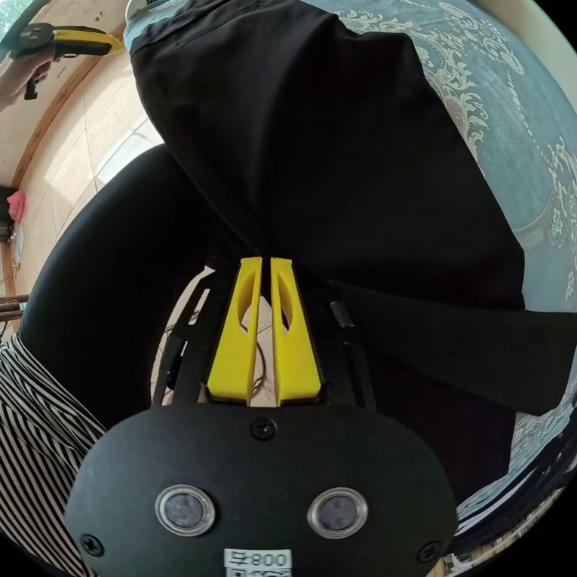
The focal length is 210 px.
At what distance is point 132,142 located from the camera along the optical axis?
79.4cm

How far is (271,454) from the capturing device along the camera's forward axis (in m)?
0.04

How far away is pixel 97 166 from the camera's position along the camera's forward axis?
0.84 meters

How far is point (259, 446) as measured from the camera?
0.04 meters

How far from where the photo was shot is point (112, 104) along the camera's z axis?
0.78 m
